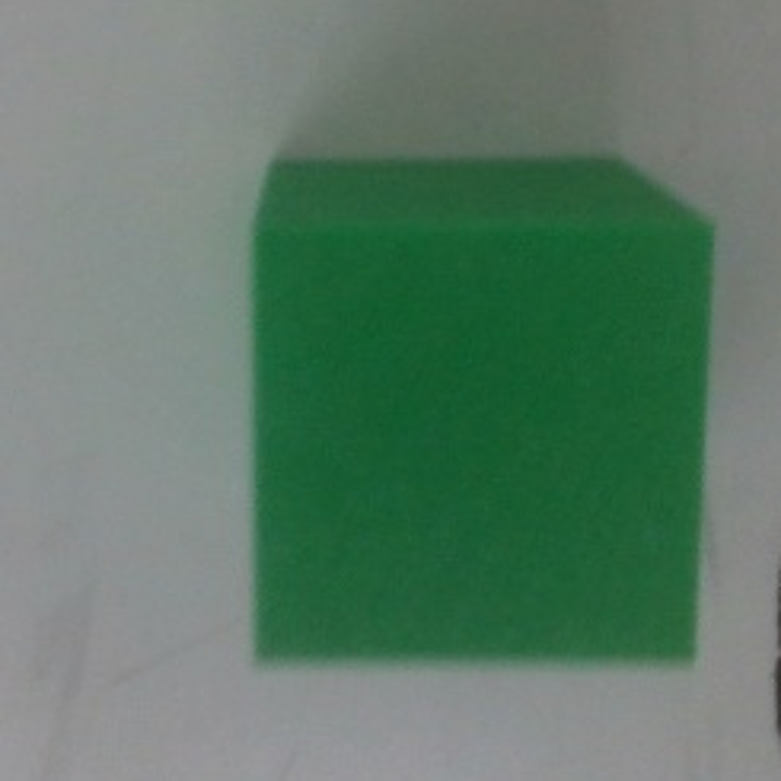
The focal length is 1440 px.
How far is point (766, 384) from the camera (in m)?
0.204
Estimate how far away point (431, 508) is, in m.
0.156
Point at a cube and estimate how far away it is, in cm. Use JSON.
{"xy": [476, 409], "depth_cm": 15.4}
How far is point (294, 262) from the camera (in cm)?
15.1
